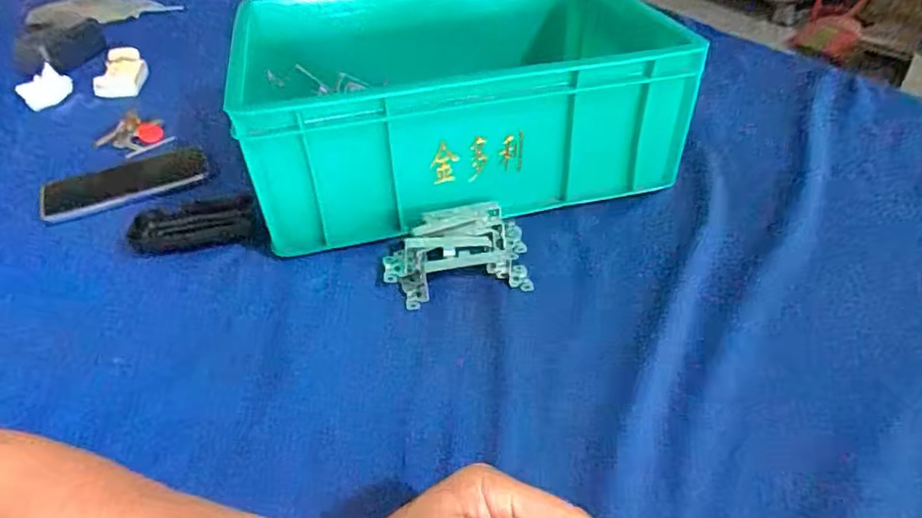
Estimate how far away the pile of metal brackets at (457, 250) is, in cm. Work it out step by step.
Opposite edges: (382, 266), (525, 243)
Physical span ≈ 12.4 cm
Apparent span = √((525 - 382)² + (266 - 243)²) = 145 px
Focal length ≈ 600 px
Distance from the camera = focal length × physical span / apparent span = 600 × 12.4 / 145 = 51.3 cm
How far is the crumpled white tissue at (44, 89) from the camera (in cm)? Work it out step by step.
Opposite edges: (28, 107), (67, 75)
Physical span ≈ 6.9 cm
Apparent span = √((67 - 28)² + (107 - 75)²) = 50 px
Distance from the camera = focal length × physical span / apparent span = 600 × 6.9 / 50 = 82.8 cm
